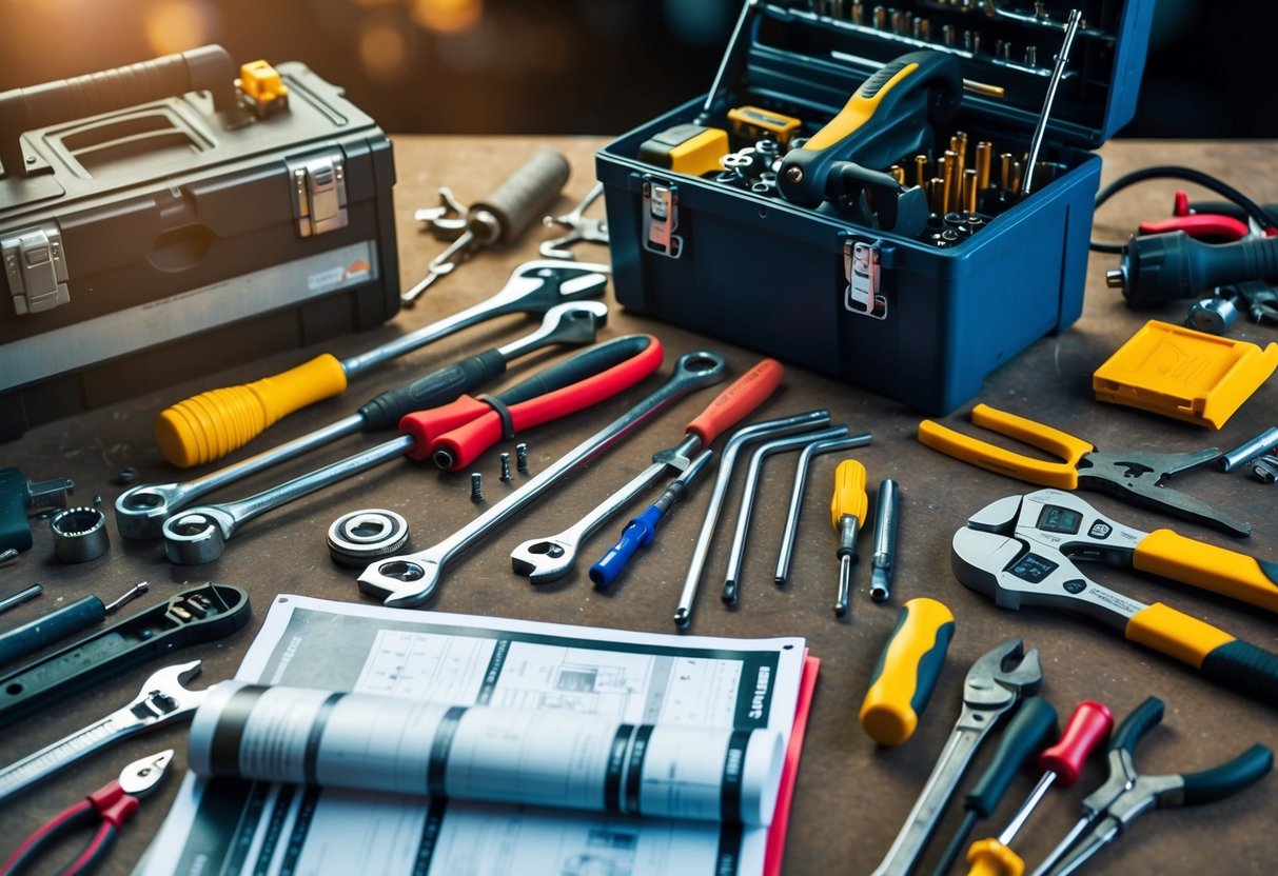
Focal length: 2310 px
Which one is more distant from the lens: the yellow handled pliers near <1083, 466> or the surface at <233, 707>? Reply in plain English.
=> That's the yellow handled pliers near <1083, 466>.
What's the distance to the combination wrench near <372, 416> from the camera position, in m? Reply in plain English.
=> It's roughly 1.212 m from the lens.
What distance separates the tool handle grip near <241, 412> from the camera, in m? Reply in plain English.
=> Depth: 1.198 m.
how far away is the yellow handled screwdriver near <847, 522> from the camera in this shot
I need it in m. Reply in plain English.
=> Somewhere near 1.119 m.
Could you estimate how far the surface at <1141, 674> is from the camera, in m? Reply in plain English.
=> It's about 1.045 m away.
